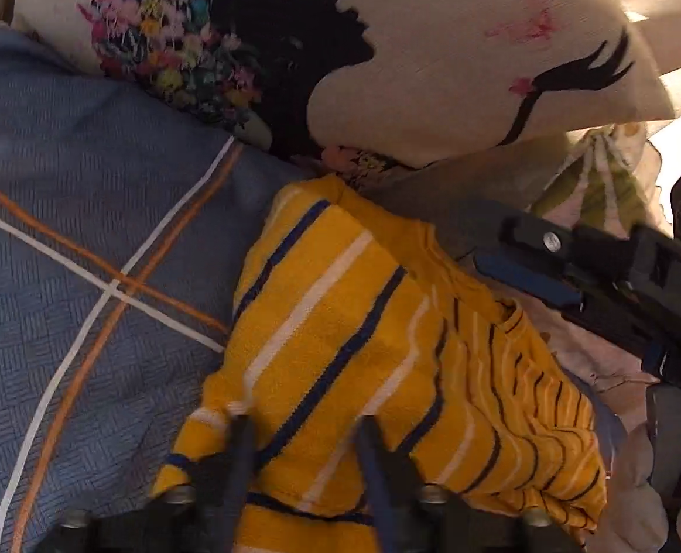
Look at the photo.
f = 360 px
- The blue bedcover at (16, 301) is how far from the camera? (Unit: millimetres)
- 91 mm
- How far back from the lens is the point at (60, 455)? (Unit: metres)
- 0.078 m
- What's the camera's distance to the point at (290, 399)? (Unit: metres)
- 0.113 m
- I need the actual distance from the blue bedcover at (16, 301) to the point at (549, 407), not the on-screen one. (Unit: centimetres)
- 38.5 cm
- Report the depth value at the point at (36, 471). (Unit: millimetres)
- 69 mm
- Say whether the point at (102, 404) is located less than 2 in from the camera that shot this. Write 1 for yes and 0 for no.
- 0
